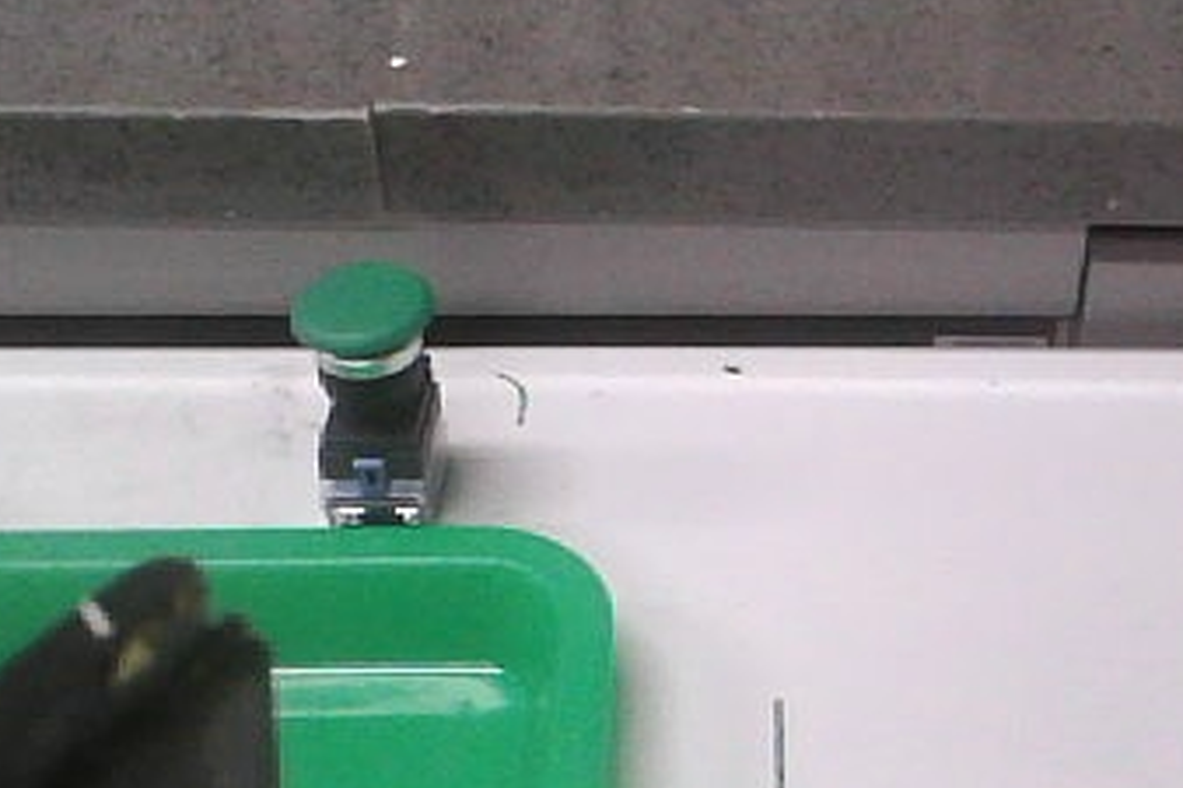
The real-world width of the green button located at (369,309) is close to 4 cm.
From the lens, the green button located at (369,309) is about 47 cm away.
